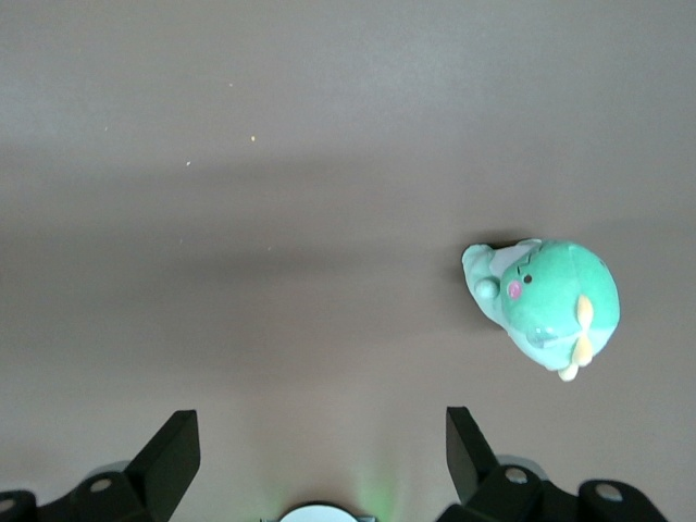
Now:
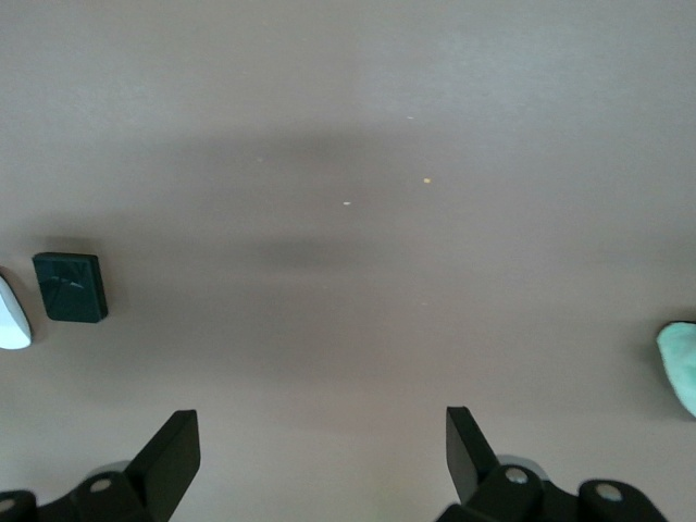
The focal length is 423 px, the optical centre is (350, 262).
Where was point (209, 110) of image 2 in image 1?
[53, 84]
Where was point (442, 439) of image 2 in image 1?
[305, 373]
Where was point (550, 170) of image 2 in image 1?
[352, 122]
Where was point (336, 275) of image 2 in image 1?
[189, 229]
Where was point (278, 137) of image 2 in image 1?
[120, 106]
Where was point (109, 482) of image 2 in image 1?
on the gripper
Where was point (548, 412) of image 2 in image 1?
[389, 336]
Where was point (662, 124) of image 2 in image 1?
[431, 80]
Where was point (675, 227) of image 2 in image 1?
[457, 165]
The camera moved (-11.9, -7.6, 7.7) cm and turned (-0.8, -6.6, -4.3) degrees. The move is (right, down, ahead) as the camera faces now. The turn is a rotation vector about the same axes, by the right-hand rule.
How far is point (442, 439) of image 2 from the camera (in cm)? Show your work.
Same point in image 1: (305, 373)
Lens distortion: small
Corrected for the turn = (305, 373) rotated by (0.8, 6.6, 4.3) degrees = (346, 364)
Parallax in x = 346 - 442 = -96 px
Pixels from centre = 346 - 350 = -4 px
Depth = (focal length × move right - pixels from centre × move ahead) / parallax = (423 × (-11.9) - (-4) × 7.7) / (-96) = (-5033.7 - (-30.8)) / (-96) = -5002.9 / (-96) = 52.1 cm
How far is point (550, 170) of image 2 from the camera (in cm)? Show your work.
Same point in image 1: (352, 122)
Lens distortion: small
Corrected for the turn = (352, 122) rotated by (0.8, 6.6, 4.3) degrees = (412, 117)
Parallax in x = 412 - 550 = -138 px
Pixels from centre = 412 - 350 = 62 px
Depth = (focal length × move right - pixels from centre × move ahead) / parallax = (423 × (-11.9) - 62 × 7.7) / (-138) = (-5033.7 - 477.4) / (-138) = -5511.1 / (-138) = 39.9 cm
